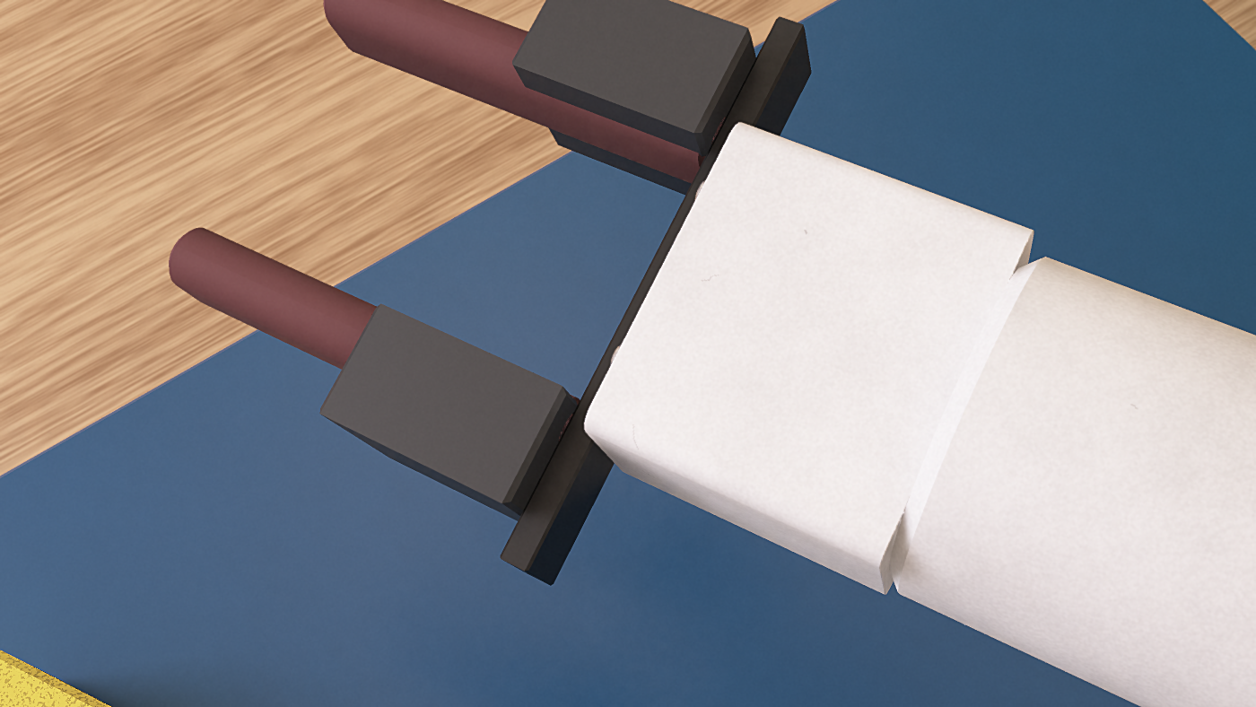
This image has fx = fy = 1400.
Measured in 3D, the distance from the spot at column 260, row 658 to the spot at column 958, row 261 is 24.7 centimetres.
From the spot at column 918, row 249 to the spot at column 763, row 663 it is 18.3 centimetres.
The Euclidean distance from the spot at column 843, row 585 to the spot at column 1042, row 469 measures 19.1 centimetres.
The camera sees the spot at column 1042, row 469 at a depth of 21.1 centimetres.
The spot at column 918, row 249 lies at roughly 23.7 centimetres from the camera.
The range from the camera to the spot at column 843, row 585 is 39.6 centimetres.
